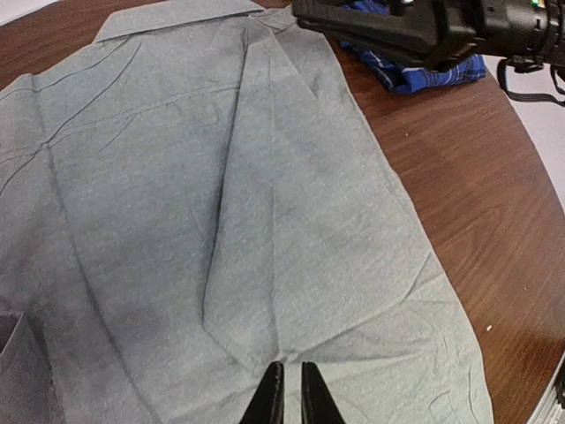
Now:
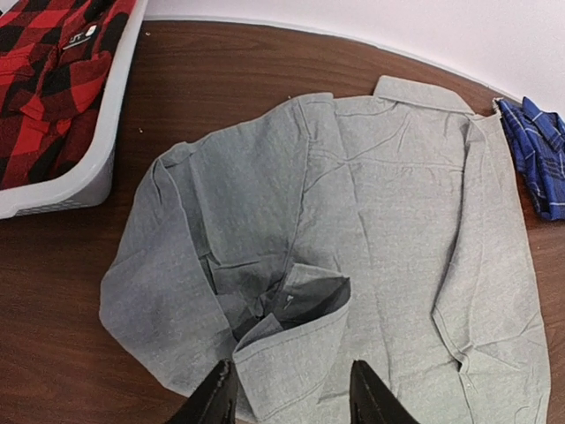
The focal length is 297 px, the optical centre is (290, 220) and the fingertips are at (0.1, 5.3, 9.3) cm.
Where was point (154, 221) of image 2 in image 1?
out of view
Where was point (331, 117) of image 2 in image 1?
[16, 107]
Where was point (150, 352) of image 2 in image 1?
out of view
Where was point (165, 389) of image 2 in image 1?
out of view
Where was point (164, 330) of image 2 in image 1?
out of view
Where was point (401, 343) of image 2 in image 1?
[158, 376]
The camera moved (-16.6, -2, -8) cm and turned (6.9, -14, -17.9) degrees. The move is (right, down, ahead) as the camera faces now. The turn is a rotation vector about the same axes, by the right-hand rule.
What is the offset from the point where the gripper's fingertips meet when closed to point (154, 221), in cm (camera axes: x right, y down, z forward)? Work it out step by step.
In image 1: out of view, so can't triangulate
Depth by eye ≈ 18.5 cm
Right of the camera ≈ -9.0 cm
Down from the camera ≈ 0.0 cm
From the fingertips = (right, down, depth) - fingertips = (-9.0, 0.0, 18.5) - (0.1, 5.3, 9.3) = (-9.1, -5.3, 9.2) cm
If I closed now, would that point be between the fingertips? no
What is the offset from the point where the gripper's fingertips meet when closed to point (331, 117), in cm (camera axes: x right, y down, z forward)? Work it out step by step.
In image 1: (16, 107)
Lens distortion: too large to triangulate
Depth by eye ≈ 28.8 cm
Right of the camera ≈ 4.2 cm
Down from the camera ≈ -10.5 cm
From the fingertips = (right, down, depth) - fingertips = (4.2, -10.5, 28.8) - (0.1, 5.3, 9.3) = (4.1, -15.8, 19.5) cm
If I closed now, would that point be between the fingertips? no
